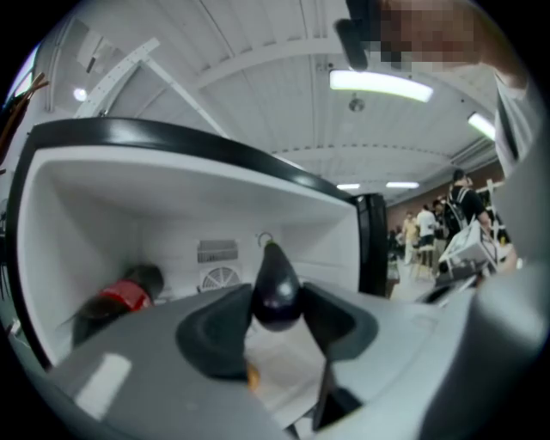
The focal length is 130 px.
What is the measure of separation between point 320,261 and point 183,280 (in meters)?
0.28

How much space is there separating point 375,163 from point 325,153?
4.801ft

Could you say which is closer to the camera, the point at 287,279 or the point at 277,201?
the point at 287,279

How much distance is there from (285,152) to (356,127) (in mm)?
1391

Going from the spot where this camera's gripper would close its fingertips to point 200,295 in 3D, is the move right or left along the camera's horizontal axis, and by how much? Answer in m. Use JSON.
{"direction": "left", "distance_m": 0.053}

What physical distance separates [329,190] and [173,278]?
1.002 ft

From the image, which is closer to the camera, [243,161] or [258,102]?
[243,161]

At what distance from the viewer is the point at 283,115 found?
1591 millimetres

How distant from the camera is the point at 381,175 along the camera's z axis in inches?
127.05

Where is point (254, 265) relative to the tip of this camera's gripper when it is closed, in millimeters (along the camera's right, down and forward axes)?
(-60, 57, 195)

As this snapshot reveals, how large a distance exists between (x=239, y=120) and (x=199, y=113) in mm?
1465

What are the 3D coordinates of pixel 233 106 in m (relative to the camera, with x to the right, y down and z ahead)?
(-0.582, -1.538, 1.381)

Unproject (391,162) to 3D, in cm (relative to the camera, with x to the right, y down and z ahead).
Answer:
(289.7, -144.5, 246.9)

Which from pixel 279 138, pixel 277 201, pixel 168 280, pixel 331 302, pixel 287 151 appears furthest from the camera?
pixel 287 151

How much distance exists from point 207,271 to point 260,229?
0.521 ft

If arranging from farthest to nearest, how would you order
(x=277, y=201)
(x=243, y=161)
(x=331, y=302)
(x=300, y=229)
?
1. (x=300, y=229)
2. (x=277, y=201)
3. (x=243, y=161)
4. (x=331, y=302)

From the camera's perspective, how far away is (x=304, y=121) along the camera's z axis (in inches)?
66.59

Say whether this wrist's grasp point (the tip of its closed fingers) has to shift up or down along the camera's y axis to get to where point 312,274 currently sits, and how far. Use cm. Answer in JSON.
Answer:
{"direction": "down", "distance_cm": 7.1}

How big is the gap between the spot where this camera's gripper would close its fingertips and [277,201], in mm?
82

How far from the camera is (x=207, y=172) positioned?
0.241ft

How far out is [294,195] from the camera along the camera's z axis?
0.421 ft

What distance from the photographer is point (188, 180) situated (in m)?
0.08

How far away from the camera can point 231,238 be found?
11.03 inches

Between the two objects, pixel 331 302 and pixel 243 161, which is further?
pixel 243 161

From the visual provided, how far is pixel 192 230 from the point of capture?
0.753 ft

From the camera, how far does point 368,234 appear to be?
0.21 m

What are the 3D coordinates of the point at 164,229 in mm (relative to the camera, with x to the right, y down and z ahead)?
(-203, 18, 193)
